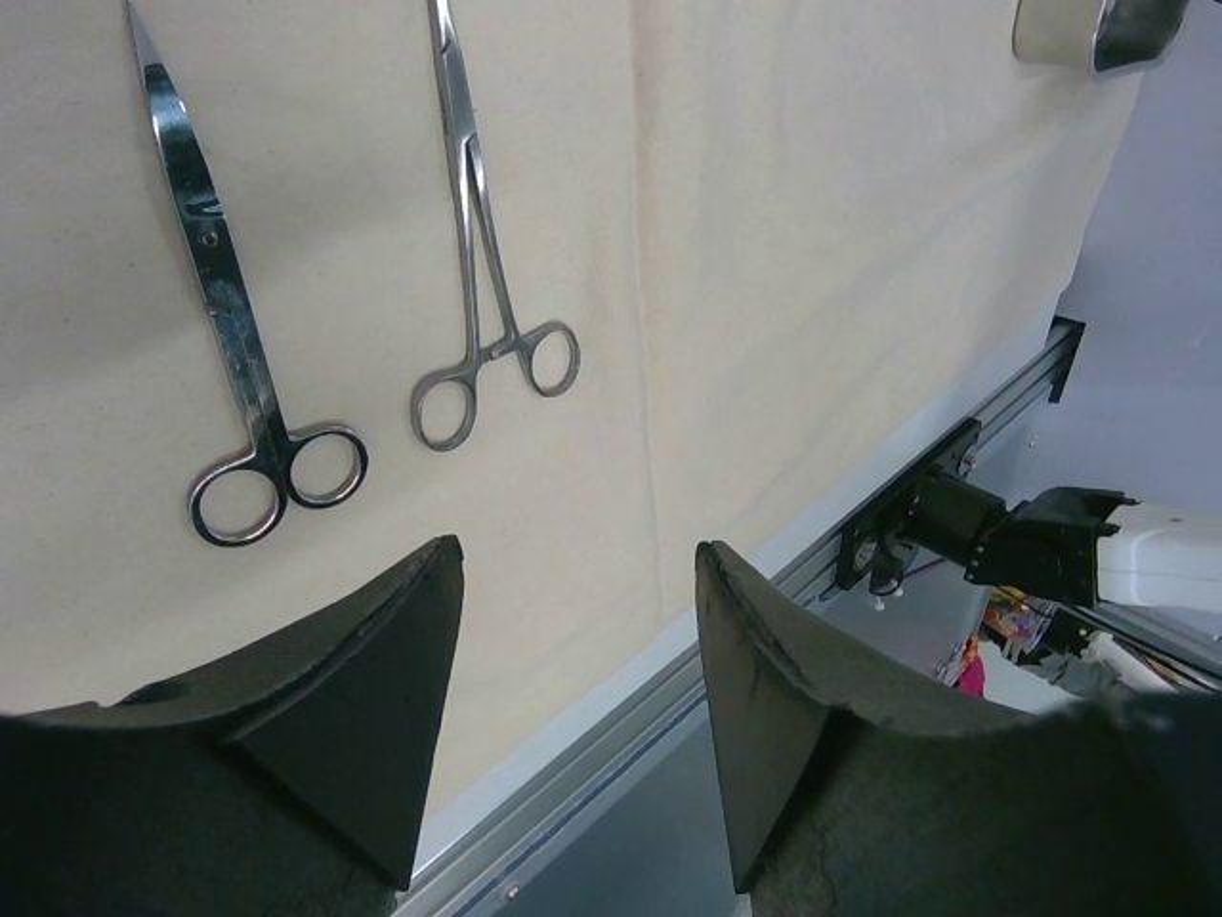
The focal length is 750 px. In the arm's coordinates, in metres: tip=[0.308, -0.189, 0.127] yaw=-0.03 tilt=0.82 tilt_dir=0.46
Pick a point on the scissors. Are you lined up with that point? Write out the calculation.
Scissors: pixel (273, 449)
Spot straight below the gripper: (334, 382)
Gap right in the image ≈ -0.022 m
Gap up in the image ≈ -0.015 m
Image right, in the arm's axes = (cos(yaw), sin(yaw)) = (cos(-0.03), sin(-0.03)) = (1.000, -0.030)
Image up, in the arm's axes = (-sin(yaw), cos(yaw)) = (0.030, 1.000)
Move = gap right × image right + gap up × image up = -0.022 × (1.000, -0.030) + (-0.015) × (0.030, 1.000) = (-0.022, -0.014) m
Target = tip + move = (0.308, -0.189) + (-0.022, -0.014) = (0.286, -0.203) m
Distance to move = √((-0.022)² + (-0.014)²) = 0.026 m
Lined up (within 0.02 m)? 0.026 ≥ 0.02, so no
